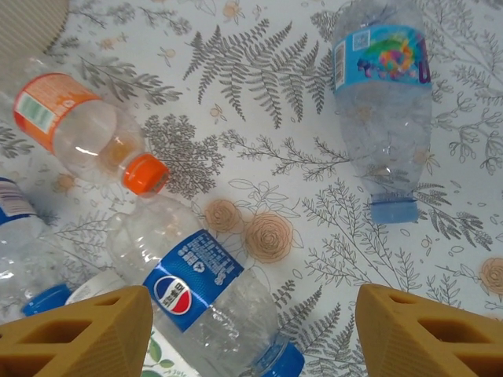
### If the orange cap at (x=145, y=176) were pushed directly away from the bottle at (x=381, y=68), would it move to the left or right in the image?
left

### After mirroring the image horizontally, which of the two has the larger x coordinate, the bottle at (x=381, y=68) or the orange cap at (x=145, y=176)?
the orange cap

